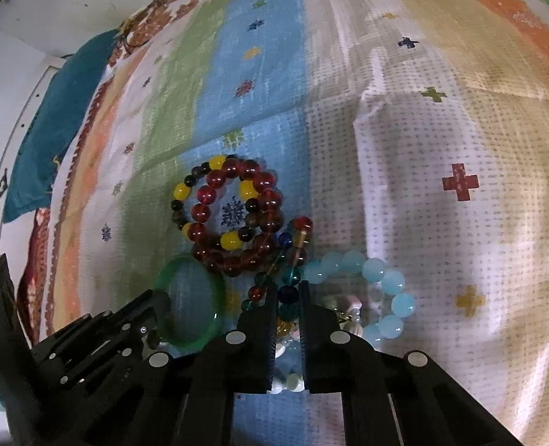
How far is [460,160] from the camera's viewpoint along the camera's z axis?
0.10m

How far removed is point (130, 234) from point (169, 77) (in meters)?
0.21

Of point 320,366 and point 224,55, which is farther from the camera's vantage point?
point 224,55

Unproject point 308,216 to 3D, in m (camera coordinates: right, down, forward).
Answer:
(0.019, -0.004, 0.137)

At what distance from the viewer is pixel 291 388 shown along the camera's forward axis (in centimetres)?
11.3

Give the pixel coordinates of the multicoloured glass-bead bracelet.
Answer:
[289,277]

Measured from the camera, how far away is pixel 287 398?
0.12 metres

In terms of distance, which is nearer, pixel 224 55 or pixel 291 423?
pixel 291 423

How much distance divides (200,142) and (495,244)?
0.731 feet

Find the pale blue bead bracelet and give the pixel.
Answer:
(389,281)

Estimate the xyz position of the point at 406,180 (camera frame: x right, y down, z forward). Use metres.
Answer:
(0.067, -0.022, 0.113)

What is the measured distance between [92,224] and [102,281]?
0.09 metres

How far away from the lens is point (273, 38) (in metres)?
0.20

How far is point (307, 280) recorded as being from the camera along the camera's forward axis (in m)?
0.12

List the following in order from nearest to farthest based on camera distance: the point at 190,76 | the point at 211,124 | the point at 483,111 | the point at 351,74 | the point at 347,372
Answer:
the point at 347,372, the point at 483,111, the point at 351,74, the point at 211,124, the point at 190,76

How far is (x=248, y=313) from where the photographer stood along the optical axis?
94 mm

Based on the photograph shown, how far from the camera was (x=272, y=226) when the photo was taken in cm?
14.4

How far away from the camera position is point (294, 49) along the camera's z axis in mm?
180

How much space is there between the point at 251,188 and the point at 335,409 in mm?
142
